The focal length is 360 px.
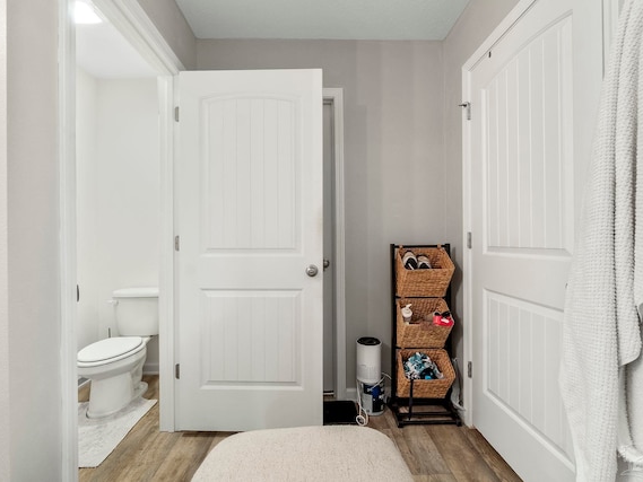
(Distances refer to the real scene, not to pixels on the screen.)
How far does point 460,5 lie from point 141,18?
5.61 ft

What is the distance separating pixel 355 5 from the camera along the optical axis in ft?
6.66

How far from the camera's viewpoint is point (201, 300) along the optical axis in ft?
6.62

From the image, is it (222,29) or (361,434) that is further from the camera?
(222,29)

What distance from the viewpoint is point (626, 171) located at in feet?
2.82

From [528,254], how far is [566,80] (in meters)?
0.68

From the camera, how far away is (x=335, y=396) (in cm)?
240

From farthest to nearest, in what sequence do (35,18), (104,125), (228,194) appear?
1. (104,125)
2. (228,194)
3. (35,18)

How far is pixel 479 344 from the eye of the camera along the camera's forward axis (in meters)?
1.96

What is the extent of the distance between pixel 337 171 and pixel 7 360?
1902 mm

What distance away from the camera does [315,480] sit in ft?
2.59

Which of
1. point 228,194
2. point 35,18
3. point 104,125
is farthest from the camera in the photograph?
point 104,125

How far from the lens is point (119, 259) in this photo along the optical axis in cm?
291

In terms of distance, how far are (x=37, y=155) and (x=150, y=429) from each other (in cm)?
168

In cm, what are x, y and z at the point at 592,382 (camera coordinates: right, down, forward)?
(67, 35, 88)

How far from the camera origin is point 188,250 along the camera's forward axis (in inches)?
79.4

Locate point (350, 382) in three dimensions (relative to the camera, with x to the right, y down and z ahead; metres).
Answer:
(0.20, 0.96, 2.41)

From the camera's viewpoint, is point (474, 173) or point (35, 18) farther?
point (474, 173)

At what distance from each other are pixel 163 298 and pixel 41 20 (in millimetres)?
1392

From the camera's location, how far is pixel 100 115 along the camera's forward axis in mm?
2903

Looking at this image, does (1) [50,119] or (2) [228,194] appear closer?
(1) [50,119]

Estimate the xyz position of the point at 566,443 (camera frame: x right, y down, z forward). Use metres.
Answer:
(0.91, 0.75, 1.32)

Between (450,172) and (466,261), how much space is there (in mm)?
632
